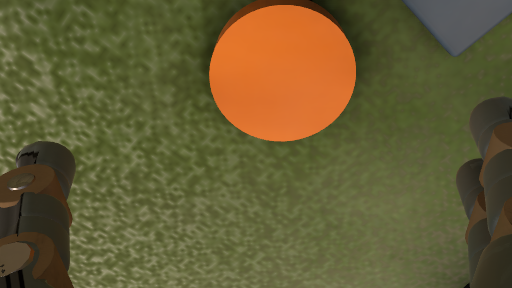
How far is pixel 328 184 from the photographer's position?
20.0 cm

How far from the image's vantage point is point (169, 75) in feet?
0.560

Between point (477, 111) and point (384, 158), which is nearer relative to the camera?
point (477, 111)

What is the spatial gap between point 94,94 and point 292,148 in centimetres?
9.2

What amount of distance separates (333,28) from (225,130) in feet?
0.222

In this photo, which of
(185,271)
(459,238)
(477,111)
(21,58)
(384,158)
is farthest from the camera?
(185,271)

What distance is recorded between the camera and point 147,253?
230 millimetres

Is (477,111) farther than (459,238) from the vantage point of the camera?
No

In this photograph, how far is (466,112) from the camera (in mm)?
177

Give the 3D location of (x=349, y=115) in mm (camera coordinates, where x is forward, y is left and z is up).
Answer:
(179, -41, 13)

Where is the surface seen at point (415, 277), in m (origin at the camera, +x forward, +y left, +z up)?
(0.235, -0.093, -0.078)

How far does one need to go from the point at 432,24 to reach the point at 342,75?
0.121ft

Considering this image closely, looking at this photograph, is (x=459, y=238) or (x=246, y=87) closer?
(x=246, y=87)

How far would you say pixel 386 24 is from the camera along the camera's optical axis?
6.18 inches

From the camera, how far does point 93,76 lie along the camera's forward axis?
0.564ft

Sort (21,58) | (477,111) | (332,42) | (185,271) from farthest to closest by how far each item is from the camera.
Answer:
(185,271)
(21,58)
(332,42)
(477,111)

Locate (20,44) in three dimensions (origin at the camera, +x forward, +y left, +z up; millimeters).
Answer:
(165, 96, 41)

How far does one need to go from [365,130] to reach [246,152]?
2.18 inches

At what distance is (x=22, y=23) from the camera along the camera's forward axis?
6.32 inches

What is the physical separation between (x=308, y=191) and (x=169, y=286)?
10.9 centimetres

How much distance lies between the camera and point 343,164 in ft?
0.634

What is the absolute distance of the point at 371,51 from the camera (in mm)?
163

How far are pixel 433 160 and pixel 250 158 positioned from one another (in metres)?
0.086
